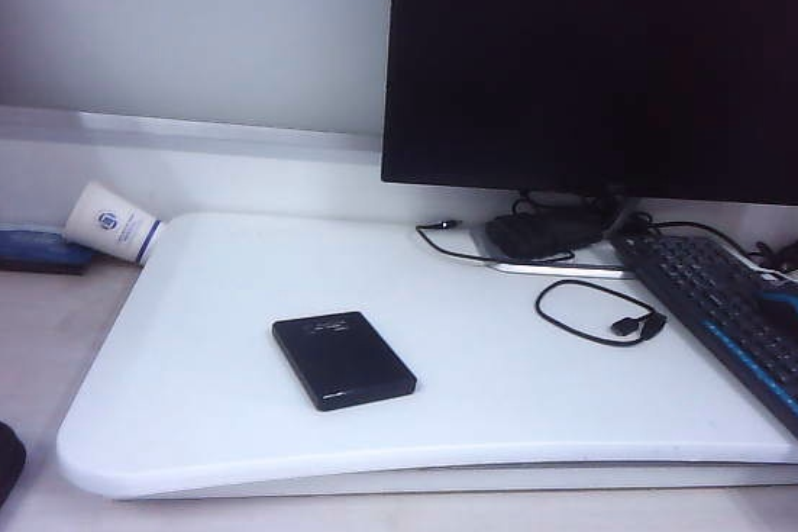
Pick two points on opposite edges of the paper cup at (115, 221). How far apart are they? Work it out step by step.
True size ~ 6.6 cm
Edge pixels: (104, 252), (124, 198)
Apparent size = sqrt((124 - 104)**2 + (252 - 198)**2) = 58 px
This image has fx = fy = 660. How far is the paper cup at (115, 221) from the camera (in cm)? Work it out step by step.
Distance = focal length * true size / apparent size = 660 * 6.6 / 58 = 75.1 cm
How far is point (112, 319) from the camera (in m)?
0.665
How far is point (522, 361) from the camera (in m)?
0.571
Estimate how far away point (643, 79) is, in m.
0.714
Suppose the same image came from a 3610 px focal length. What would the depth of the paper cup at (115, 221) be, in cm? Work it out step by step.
Distance = focal length * true size / apparent size = 3610 * 6.6 / 58 = 410.8 cm
